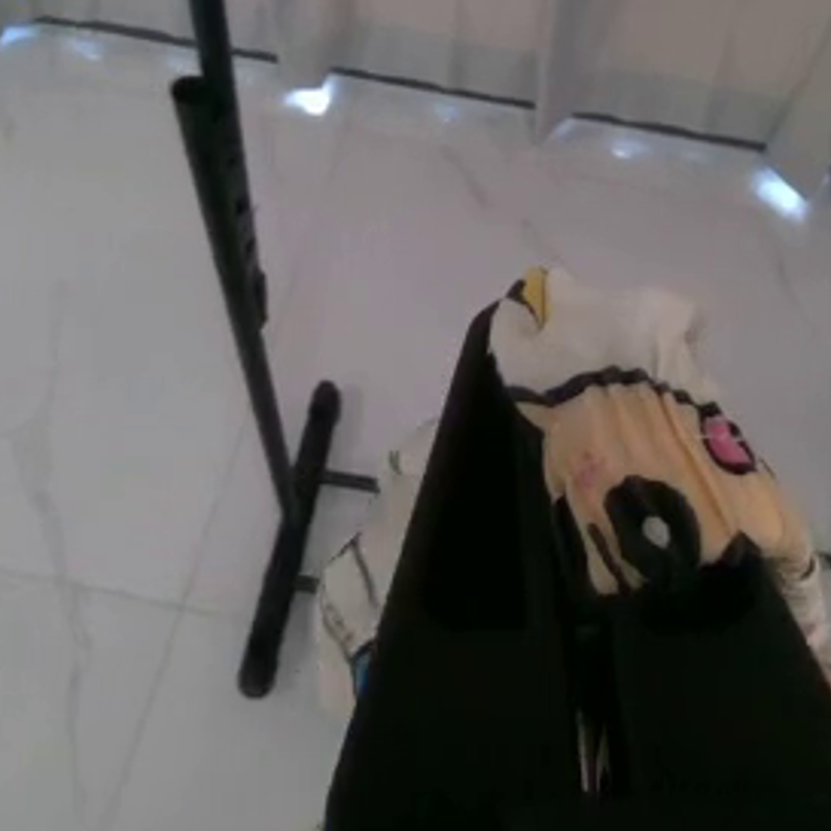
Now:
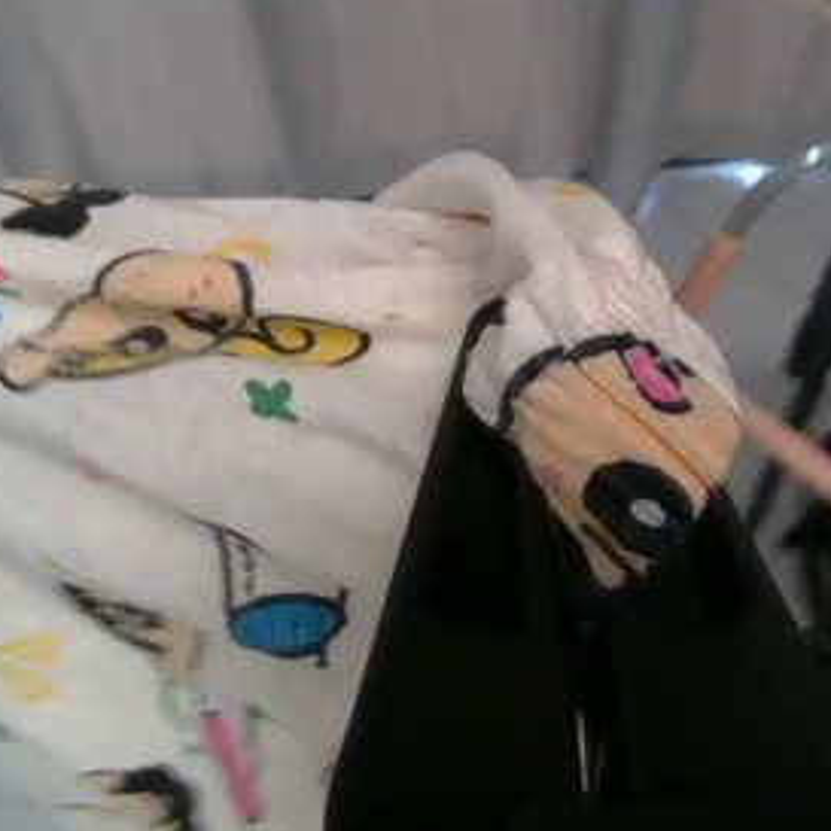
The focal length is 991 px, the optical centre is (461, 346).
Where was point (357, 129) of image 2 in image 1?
[627, 45]
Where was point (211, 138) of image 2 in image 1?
[478, 10]
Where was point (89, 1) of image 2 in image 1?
out of view
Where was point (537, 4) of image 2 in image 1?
out of view
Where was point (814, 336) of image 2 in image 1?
out of view
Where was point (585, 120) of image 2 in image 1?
out of view
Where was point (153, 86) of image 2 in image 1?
out of view
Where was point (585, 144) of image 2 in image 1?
out of view
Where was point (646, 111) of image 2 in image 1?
out of view
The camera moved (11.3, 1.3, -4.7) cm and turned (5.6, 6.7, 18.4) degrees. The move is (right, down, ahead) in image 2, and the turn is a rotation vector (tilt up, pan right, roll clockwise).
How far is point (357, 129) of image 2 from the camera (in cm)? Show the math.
In image 1: (627, 45)
Lens distortion: small
Without the rotation = (627, 45) rotated by (-5.6, -6.7, -18.4) degrees = (424, 131)
Parallax in x = 424 - 357 = 67 px
Pixels from centre = 424 - 461 = -37 px
Depth = (focal length · move right - pixels from centre · move ahead) / parallax = (991 · 11.3 - (-37) · (-4.7)) / 67 = (11198.3 - 173.9) / 67 = 11024.4 / 67 = 164.5 cm
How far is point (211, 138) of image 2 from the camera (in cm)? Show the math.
In image 1: (478, 10)
Lens distortion: small
Without the rotation = (478, 10) rotated by (-5.6, -6.7, -18.4) degrees = (275, 140)
Parallax in x = 275 - 211 = 64 px
Pixels from centre = 275 - 461 = -186 px
Depth = (focal length · move right - pixels from centre · move ahead) / parallax = (991 · 11.3 - (-186) · (-4.7)) / 64 = (11198.3 - 874.2) / 64 = 10324.1 / 64 = 161.3 cm
